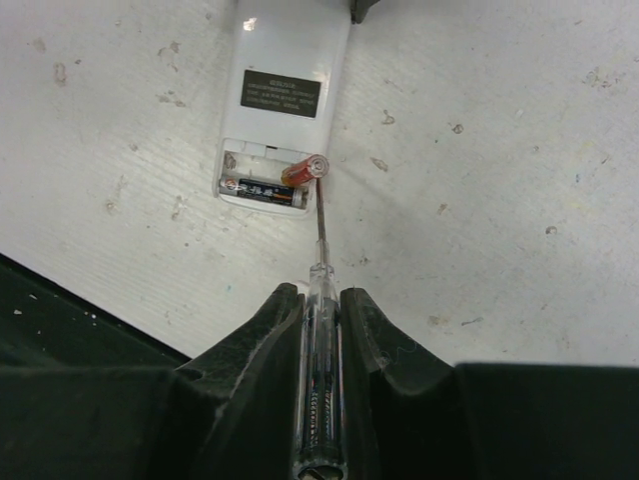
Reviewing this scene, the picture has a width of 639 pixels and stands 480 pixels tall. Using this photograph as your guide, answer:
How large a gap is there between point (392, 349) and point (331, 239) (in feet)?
0.523

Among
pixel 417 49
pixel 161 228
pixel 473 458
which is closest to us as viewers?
pixel 473 458

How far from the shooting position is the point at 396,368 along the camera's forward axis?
0.075m

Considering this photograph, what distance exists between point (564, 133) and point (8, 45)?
0.968ft

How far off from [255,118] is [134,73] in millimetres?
72

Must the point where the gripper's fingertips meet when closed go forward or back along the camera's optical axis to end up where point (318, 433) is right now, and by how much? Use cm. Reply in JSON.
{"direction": "back", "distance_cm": 5.1}

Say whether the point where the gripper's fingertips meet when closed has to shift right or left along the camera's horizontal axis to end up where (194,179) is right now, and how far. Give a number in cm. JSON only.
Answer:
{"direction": "left", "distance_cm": 6.9}

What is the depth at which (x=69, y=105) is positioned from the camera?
23.2 cm

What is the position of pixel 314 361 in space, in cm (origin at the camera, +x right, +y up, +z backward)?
(-0.1, -3.2, -11.4)

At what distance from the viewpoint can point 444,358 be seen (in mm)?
258

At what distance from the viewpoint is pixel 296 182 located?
0.217 m

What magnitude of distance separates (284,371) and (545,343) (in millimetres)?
225

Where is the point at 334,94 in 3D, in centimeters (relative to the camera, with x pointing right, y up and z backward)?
(0.8, 7.0, -21.0)

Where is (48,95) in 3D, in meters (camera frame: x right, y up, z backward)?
(-0.144, 0.077, -0.231)

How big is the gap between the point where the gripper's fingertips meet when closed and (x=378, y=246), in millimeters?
101

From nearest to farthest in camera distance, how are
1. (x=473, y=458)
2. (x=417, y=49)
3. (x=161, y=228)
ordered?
1. (x=473, y=458)
2. (x=417, y=49)
3. (x=161, y=228)

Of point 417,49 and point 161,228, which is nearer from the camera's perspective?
point 417,49

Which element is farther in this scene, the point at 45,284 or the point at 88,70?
the point at 45,284

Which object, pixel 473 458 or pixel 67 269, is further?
pixel 67 269

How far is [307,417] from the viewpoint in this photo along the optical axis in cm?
10.2

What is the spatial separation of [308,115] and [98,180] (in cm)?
12.3

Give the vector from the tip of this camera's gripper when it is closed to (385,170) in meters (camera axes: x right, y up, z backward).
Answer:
(0.036, 0.055, -0.084)

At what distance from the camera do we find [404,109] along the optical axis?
226 millimetres

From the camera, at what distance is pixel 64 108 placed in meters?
0.232

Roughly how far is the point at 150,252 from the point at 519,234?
20.9 cm

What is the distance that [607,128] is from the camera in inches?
8.83

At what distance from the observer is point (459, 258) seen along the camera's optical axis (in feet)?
0.799
